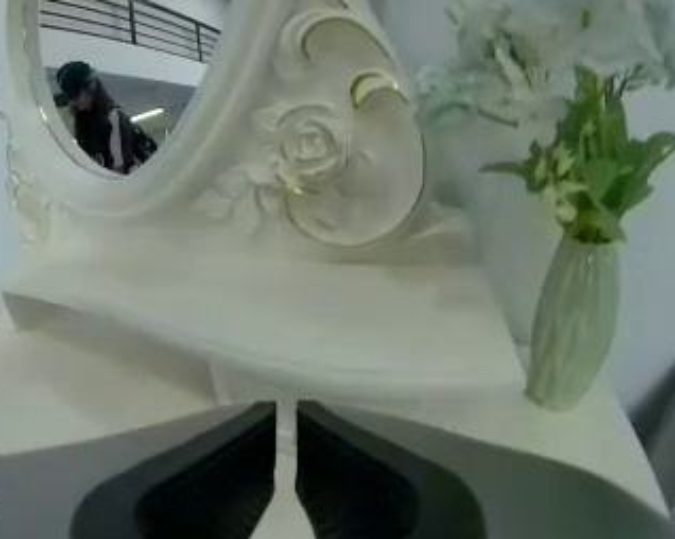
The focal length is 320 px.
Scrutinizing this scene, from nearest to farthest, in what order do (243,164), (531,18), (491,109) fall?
1. (531,18)
2. (491,109)
3. (243,164)

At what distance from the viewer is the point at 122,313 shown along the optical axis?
0.675 feet

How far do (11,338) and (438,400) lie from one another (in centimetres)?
53.3

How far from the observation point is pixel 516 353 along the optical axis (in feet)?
0.488

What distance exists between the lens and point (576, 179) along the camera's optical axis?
134 millimetres

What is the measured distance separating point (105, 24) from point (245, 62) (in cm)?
440.4

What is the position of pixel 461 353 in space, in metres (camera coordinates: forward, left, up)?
(0.153, -0.060, -0.040)

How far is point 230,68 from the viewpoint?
0.717 feet

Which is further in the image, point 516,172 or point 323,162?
point 323,162

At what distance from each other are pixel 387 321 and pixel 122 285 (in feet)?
0.775

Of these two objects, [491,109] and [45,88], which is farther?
[45,88]

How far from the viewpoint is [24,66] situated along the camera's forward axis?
29.5 cm

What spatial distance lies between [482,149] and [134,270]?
0.333 meters

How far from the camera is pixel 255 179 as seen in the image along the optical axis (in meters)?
0.262

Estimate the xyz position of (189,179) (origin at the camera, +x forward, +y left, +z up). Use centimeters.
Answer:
(27.1, 13.7, 8.4)

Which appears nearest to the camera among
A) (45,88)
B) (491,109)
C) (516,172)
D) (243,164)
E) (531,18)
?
(531,18)

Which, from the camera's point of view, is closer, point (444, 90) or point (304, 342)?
point (444, 90)

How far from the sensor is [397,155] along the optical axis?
225 millimetres

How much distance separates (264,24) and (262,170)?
119 mm

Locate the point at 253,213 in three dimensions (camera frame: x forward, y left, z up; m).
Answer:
(0.277, 0.074, 0.050)

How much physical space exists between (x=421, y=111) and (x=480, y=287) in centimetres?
12.9

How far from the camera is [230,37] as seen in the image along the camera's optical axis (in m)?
0.209

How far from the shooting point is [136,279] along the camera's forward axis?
272 millimetres
